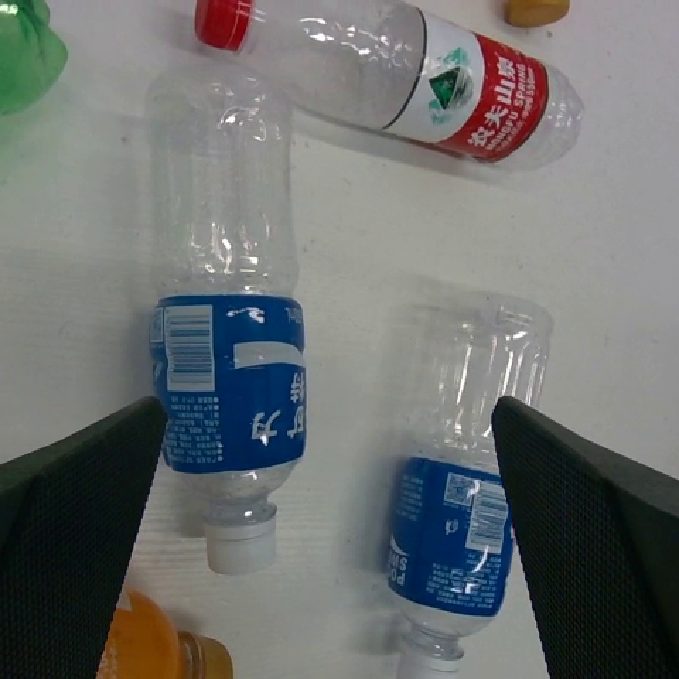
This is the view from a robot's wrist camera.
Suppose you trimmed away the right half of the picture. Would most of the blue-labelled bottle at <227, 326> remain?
Yes.
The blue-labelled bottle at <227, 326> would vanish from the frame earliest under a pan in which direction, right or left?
Right.
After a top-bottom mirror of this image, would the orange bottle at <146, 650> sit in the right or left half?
Left.
